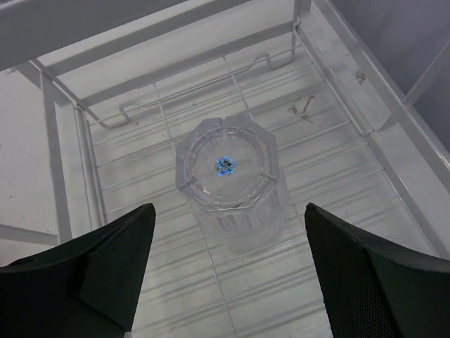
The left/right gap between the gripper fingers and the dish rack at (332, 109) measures 0.12 m right.
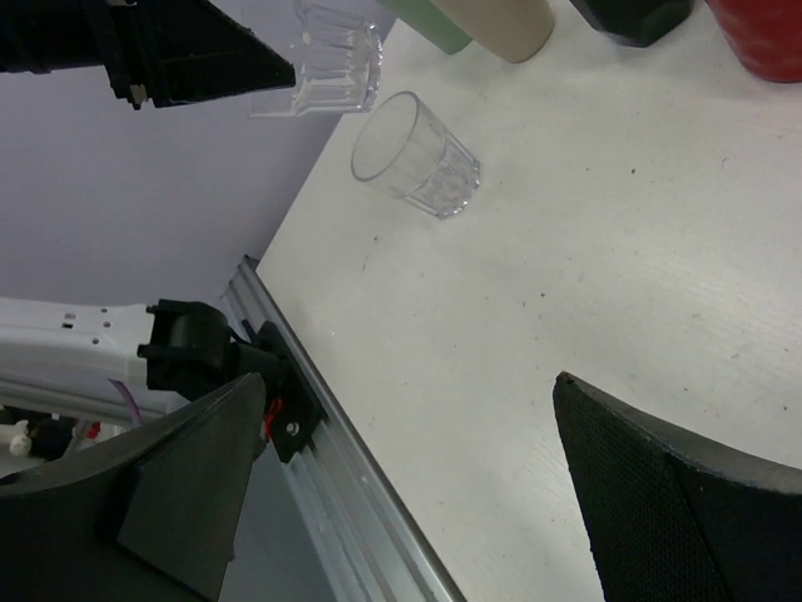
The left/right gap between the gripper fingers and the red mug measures 0.18 m right.
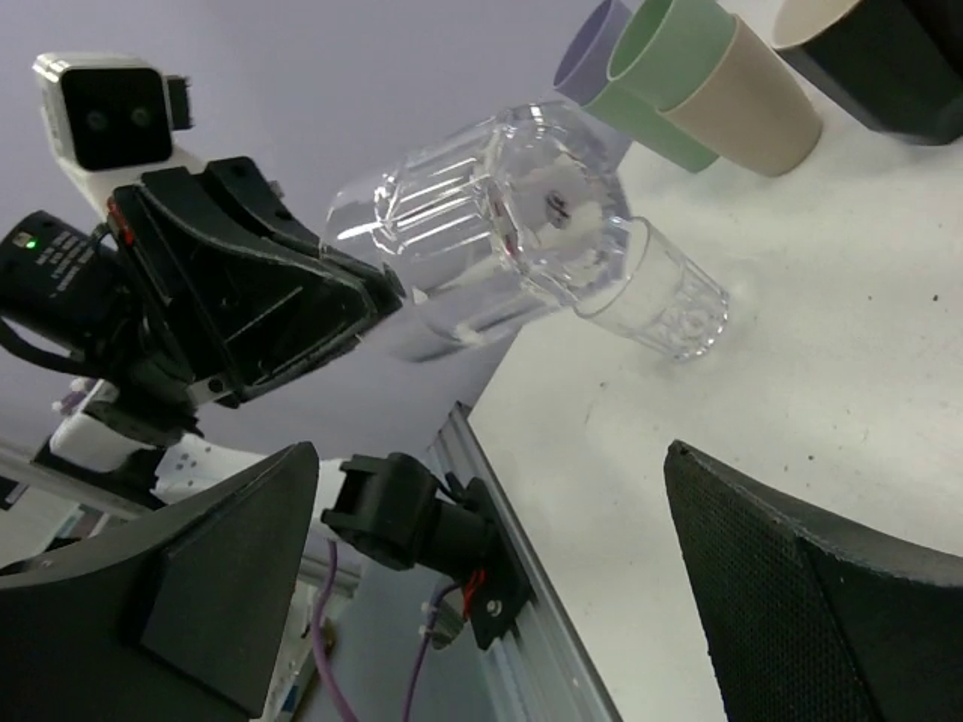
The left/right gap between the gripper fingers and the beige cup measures 0.18 m right.
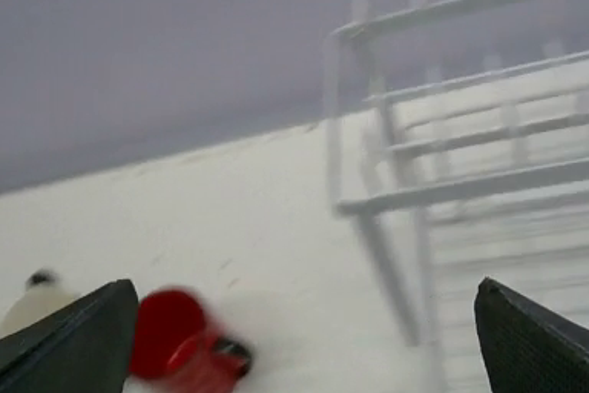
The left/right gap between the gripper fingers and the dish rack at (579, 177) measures 0.13 m right.
